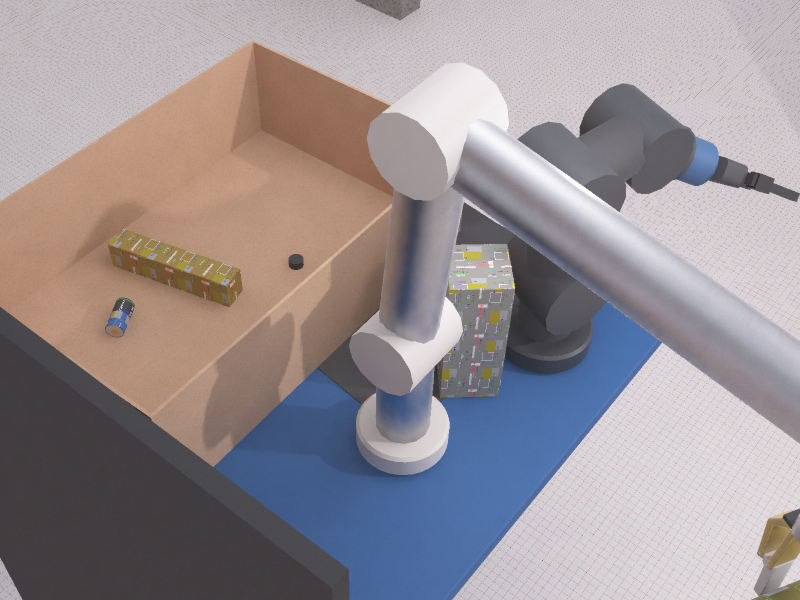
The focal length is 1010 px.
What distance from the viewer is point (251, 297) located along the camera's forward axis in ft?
4.618

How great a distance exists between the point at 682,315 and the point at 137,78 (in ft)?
8.477

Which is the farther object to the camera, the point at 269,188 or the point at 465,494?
the point at 269,188

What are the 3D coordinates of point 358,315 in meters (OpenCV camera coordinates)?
(-0.056, 0.021, 1.359)

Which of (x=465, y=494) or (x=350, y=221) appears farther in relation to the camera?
(x=350, y=221)

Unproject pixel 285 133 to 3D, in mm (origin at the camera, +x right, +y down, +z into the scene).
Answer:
(-186, -270, 1634)

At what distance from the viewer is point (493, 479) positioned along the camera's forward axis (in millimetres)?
1218

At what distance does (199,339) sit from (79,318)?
0.171m

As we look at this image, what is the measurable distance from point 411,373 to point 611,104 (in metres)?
0.471

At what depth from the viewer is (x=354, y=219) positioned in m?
1.524

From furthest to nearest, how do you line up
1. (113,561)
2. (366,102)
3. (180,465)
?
1. (366,102)
2. (113,561)
3. (180,465)

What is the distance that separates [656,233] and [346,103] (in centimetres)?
138.5

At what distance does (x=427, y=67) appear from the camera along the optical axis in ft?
10.348

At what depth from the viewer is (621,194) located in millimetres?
1142

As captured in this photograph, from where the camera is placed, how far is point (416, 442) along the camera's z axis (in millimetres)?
1207

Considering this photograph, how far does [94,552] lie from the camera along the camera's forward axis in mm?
1207

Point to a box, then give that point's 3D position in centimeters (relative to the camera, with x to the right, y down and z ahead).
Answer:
[481,319], at (9.6, 2.3, 119.1)

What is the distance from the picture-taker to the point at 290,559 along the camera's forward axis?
31.04 inches
